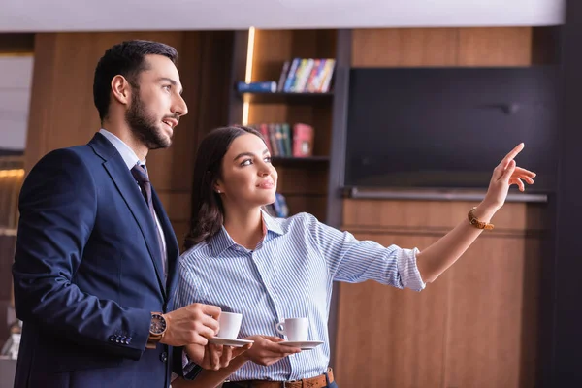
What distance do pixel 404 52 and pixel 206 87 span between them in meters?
1.52

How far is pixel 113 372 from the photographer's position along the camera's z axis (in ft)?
4.25

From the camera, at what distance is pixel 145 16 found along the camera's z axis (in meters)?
4.64

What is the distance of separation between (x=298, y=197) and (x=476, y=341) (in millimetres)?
1539

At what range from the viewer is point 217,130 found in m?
2.13

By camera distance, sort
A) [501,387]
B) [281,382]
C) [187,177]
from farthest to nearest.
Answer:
[187,177]
[501,387]
[281,382]

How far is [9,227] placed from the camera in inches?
230

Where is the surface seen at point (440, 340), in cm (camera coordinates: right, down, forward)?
(97, 95, 439)

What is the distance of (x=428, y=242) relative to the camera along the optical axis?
4.49 metres

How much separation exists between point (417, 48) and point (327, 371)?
3.34 meters

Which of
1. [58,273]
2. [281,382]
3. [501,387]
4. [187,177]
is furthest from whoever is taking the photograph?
[187,177]

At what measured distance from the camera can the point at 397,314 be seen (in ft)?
14.7

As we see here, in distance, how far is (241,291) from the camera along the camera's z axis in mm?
1812

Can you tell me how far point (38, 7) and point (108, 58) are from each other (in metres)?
3.45

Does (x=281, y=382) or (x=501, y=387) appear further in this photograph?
(x=501, y=387)

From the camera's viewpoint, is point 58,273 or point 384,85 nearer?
point 58,273

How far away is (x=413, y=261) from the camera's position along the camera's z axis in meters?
1.88

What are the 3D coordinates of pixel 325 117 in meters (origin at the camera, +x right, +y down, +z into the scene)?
(0.24, -0.54, 4.81)

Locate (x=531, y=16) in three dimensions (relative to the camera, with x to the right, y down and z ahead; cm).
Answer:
(153, -113, 432)

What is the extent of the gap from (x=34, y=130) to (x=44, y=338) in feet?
14.7

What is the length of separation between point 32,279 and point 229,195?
2.95 ft

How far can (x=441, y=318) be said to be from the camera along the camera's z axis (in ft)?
14.5

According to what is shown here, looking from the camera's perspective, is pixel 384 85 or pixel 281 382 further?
pixel 384 85
